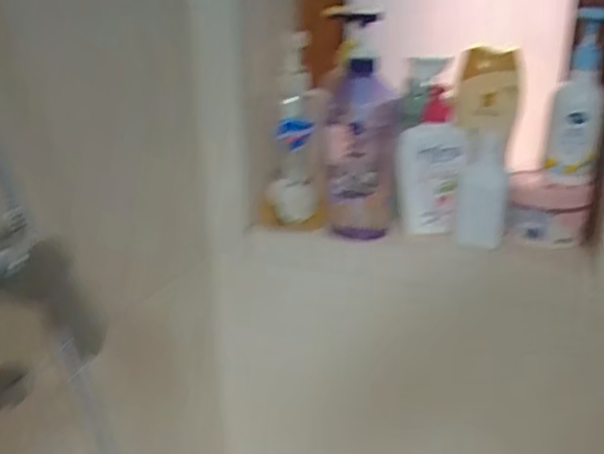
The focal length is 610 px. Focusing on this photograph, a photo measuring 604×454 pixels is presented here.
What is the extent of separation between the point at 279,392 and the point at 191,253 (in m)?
0.24

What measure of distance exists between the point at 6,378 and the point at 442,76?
0.54 m

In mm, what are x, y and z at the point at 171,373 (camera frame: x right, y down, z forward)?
(-180, 202, 839)

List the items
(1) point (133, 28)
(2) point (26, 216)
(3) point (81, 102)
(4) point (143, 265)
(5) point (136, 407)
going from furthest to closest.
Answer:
(4) point (143, 265) → (5) point (136, 407) → (3) point (81, 102) → (1) point (133, 28) → (2) point (26, 216)

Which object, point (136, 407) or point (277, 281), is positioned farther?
point (136, 407)

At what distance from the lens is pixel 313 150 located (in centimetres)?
72.4

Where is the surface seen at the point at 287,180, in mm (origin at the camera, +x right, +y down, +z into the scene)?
(-17, -56, 729)

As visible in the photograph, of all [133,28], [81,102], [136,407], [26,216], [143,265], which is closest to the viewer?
[26,216]

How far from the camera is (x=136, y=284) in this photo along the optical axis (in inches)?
39.57

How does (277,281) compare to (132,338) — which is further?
(132,338)

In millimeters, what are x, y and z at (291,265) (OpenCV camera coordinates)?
(-13, 45, 715)

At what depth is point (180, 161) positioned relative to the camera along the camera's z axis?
778mm

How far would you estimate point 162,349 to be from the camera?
0.81m

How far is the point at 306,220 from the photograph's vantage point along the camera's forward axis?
29.05 inches

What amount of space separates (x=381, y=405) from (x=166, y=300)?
0.41 meters

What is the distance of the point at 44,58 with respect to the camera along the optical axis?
74.7 centimetres

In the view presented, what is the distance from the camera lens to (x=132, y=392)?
84.7cm

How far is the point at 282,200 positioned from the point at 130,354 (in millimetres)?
301

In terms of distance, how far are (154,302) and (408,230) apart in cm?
48.4

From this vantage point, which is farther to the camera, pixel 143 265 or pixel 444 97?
pixel 143 265

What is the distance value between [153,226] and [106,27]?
337mm

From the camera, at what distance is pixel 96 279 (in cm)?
103.4

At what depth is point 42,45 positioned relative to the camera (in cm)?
72.7
